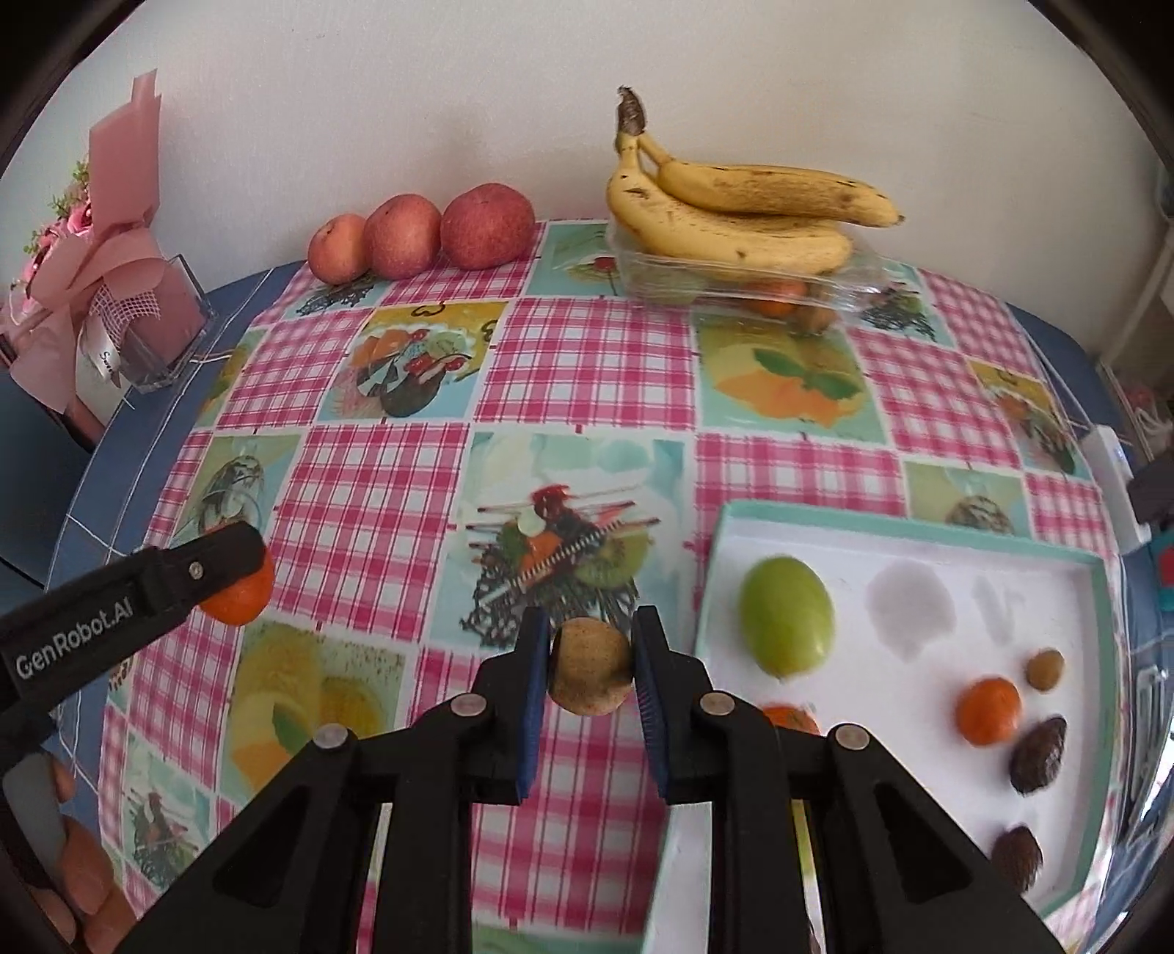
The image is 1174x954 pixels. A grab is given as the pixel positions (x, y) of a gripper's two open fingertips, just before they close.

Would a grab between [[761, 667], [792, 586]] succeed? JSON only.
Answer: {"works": false, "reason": "too_narrow"}

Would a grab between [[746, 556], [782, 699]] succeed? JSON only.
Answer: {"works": true}

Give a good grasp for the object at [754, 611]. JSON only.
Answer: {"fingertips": [[768, 544], [785, 709]]}

